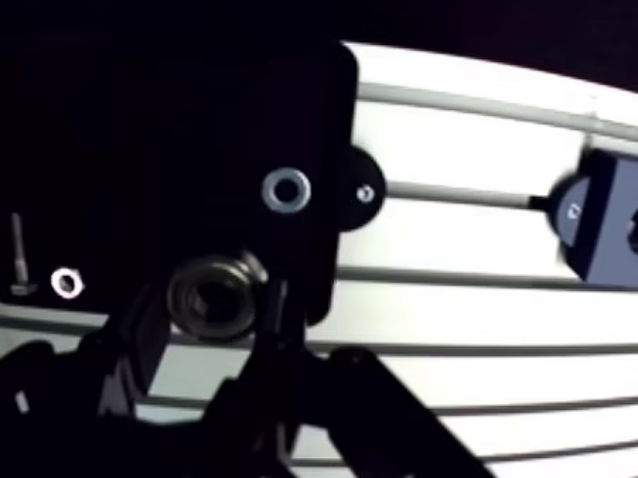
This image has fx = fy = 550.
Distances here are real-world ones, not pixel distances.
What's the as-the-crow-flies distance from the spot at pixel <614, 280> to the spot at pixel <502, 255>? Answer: Roughly 7.1 centimetres.
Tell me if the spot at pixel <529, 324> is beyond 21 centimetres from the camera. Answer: Yes.
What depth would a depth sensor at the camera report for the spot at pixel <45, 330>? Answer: About 30.3 centimetres.
